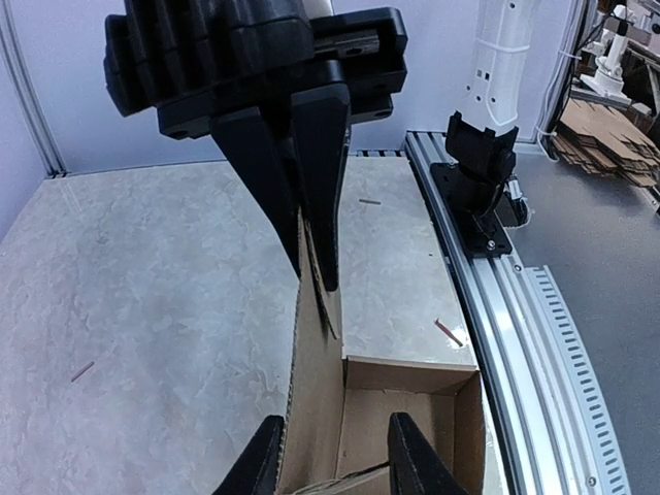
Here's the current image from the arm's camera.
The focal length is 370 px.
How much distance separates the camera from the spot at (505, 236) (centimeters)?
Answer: Around 46.0 centimeters.
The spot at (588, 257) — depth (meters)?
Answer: Around 0.447 meters.
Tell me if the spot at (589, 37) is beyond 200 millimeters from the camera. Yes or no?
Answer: Yes.
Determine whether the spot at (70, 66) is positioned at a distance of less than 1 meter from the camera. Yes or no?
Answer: Yes.
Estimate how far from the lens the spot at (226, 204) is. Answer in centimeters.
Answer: Around 50.5 centimeters.
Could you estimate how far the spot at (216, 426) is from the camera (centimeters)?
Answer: Around 29.8 centimeters.
